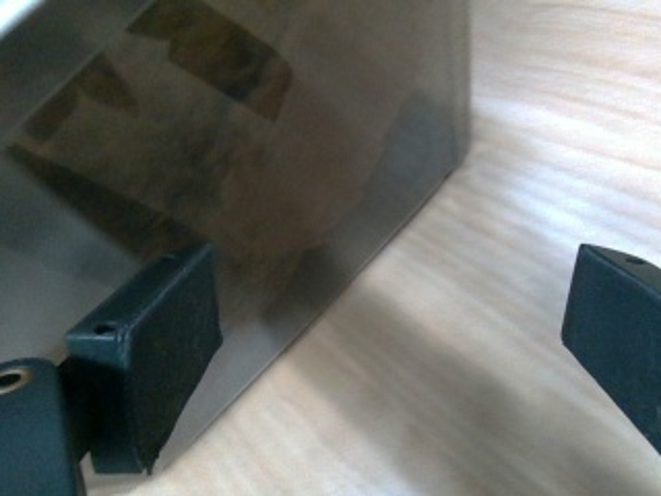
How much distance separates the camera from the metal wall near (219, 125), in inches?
The depth is 3.9 inches.
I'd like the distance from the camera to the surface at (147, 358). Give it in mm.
I'd estimate 70 millimetres.
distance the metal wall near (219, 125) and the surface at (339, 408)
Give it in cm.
Around 9.7 centimetres, point to point.
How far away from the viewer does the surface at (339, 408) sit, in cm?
Around 14.8 centimetres.
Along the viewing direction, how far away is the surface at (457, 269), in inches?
Roughly 6.0 inches.
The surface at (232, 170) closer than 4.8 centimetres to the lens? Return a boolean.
False
